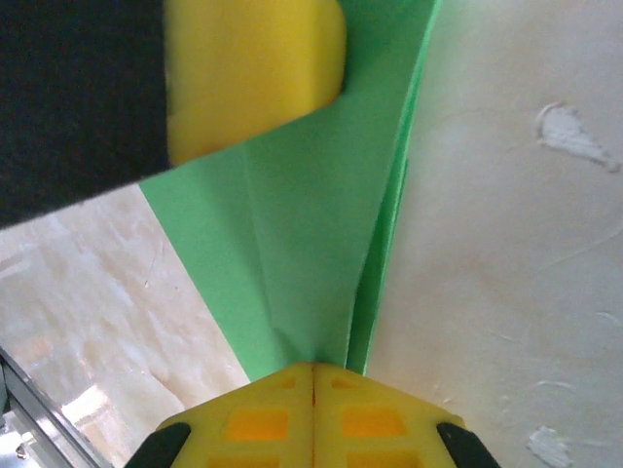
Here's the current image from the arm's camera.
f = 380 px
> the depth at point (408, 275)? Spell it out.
eight centimetres
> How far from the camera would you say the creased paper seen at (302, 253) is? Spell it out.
nine centimetres
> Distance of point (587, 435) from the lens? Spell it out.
six centimetres
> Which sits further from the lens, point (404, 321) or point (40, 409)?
point (40, 409)
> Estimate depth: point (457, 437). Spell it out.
six centimetres
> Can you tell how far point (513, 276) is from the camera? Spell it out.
six centimetres
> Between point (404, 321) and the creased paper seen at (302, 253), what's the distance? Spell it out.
three centimetres
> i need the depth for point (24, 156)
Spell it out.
four centimetres
